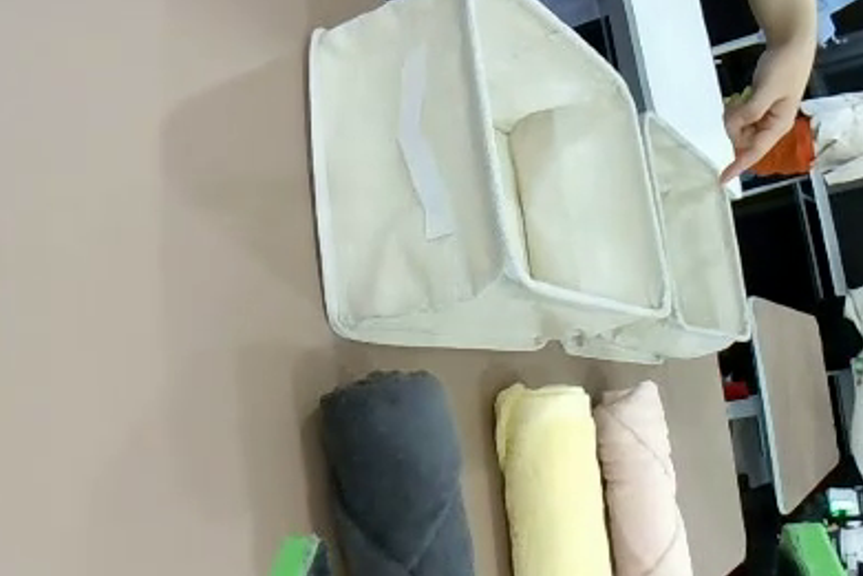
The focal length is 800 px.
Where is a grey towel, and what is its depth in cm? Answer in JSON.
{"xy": [413, 548], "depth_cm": 41.9}
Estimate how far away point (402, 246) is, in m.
0.476
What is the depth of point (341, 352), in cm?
48.8
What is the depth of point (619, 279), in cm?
68.4
